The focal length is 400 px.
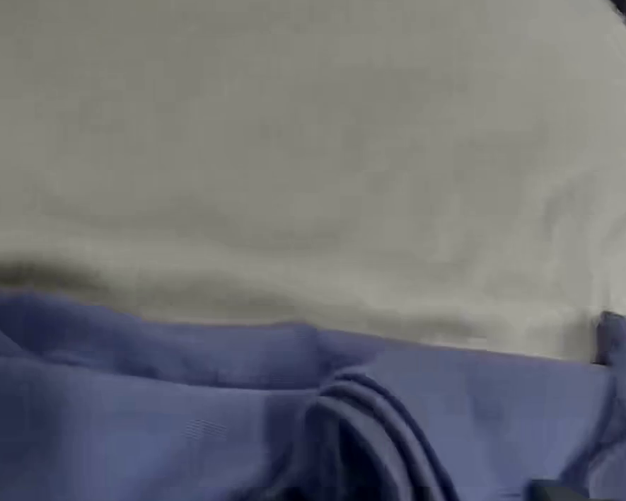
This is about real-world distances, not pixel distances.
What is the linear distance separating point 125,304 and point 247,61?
0.305 ft

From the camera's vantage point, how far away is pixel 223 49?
5.44 inches

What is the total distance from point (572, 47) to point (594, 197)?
217 mm

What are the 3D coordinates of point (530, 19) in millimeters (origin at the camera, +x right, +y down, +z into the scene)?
(182, -225, 300)

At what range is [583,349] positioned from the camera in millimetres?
191

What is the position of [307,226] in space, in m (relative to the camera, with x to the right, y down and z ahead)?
(-0.002, -0.008, 0.136)

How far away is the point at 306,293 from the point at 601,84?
1.456ft

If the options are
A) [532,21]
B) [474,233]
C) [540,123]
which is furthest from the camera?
[532,21]

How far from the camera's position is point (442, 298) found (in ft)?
0.50

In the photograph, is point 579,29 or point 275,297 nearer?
point 275,297

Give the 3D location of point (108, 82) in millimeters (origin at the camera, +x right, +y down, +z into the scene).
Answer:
(-68, -54, 117)

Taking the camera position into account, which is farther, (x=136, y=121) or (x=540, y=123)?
(x=540, y=123)

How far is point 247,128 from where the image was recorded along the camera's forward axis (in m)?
0.13

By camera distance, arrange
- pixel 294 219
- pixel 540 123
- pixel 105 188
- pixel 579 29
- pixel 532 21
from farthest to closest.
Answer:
pixel 579 29 → pixel 532 21 → pixel 540 123 → pixel 294 219 → pixel 105 188

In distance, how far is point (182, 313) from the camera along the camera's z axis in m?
0.11

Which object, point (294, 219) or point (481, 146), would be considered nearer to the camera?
point (294, 219)

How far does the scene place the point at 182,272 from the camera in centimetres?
11.4

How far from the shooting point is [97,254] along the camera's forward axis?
0.343ft

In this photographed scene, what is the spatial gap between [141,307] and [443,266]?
0.11m

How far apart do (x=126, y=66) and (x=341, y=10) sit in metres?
0.10

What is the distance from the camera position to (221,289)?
119mm

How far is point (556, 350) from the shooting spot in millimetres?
178

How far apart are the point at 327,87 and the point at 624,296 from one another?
0.835ft
